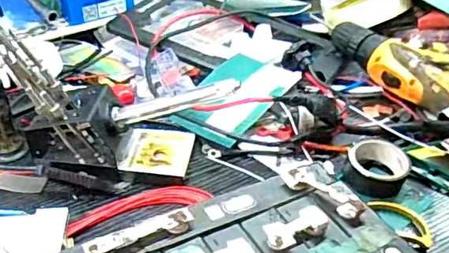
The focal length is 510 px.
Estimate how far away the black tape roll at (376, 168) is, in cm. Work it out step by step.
Endpoints: (342, 168), (411, 168)
Actual size ≈ 6.8 cm
Size in pixels = 411 - 342 = 69 px
Distance = focal length · actual size / size in pixels = 510 · 6.8 / 69 = 50.3 cm
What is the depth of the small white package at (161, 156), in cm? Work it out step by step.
Endpoints: (118, 155), (191, 155)
Actual size ≈ 7.7 cm
Size in pixels = 191 - 118 = 73 px
Distance = focal length · actual size / size in pixels = 510 · 7.7 / 73 = 53.8 cm
